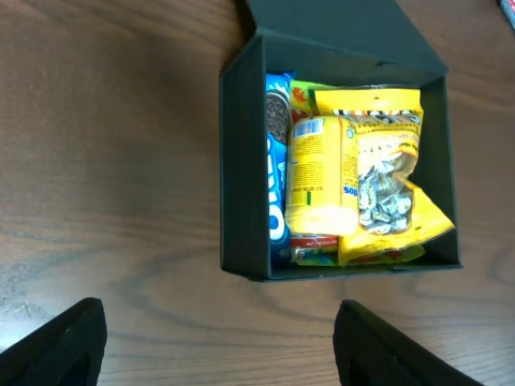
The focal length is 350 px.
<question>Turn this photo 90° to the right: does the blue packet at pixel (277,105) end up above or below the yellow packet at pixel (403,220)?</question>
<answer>above</answer>
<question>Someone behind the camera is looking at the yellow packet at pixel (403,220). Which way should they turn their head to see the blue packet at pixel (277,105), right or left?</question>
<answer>left</answer>
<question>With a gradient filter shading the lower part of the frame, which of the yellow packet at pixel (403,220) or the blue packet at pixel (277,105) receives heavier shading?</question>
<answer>the yellow packet</answer>
